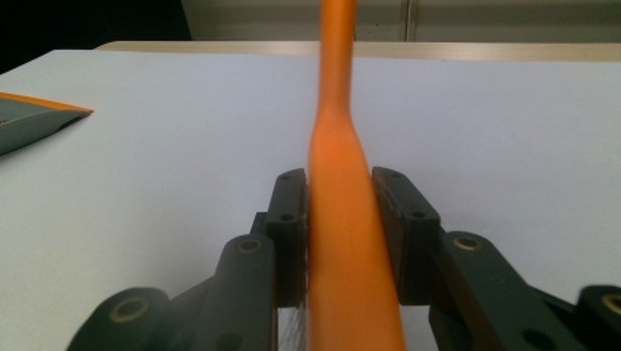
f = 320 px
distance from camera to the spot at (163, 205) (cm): 21
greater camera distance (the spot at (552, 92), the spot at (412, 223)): spot at (552, 92)
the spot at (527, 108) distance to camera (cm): 24
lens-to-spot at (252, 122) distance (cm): 28
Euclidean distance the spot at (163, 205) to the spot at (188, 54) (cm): 29
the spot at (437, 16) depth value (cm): 126
